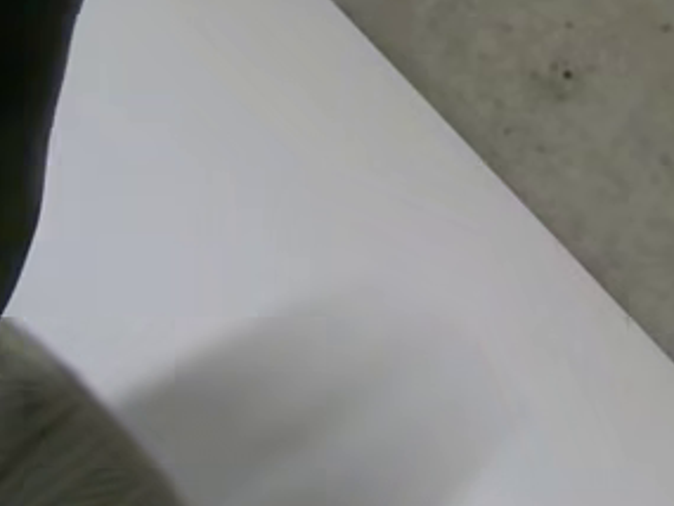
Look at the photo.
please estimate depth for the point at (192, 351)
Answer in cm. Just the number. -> 33.4
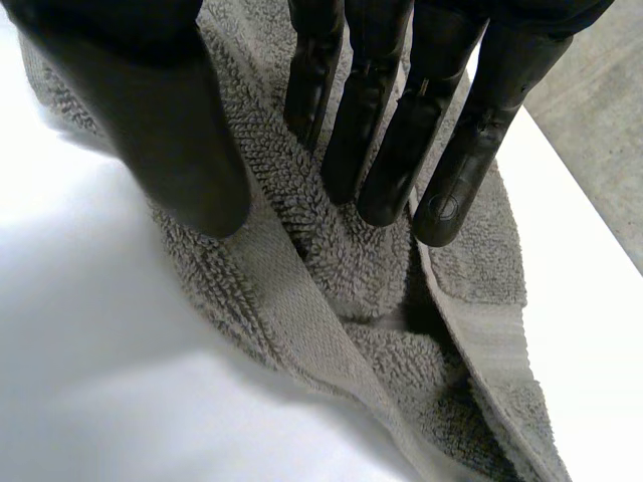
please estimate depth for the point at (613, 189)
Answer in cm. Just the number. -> 56.2
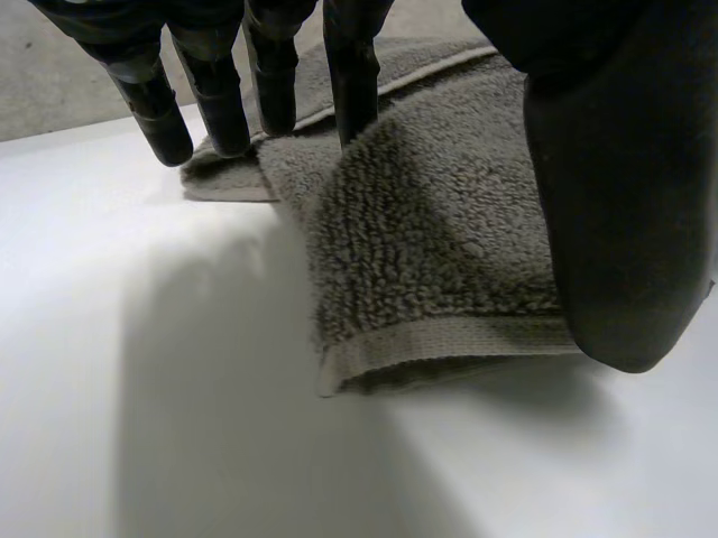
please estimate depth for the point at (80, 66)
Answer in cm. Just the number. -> 55.6
